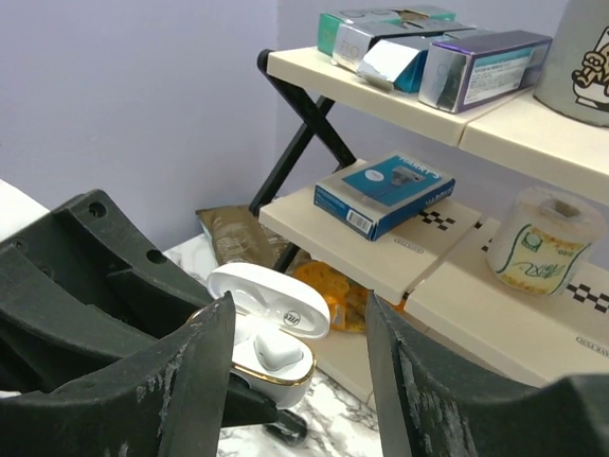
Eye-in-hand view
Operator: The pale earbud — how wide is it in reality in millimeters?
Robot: 17
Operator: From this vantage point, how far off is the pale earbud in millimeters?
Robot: 158
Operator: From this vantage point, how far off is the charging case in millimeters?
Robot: 169
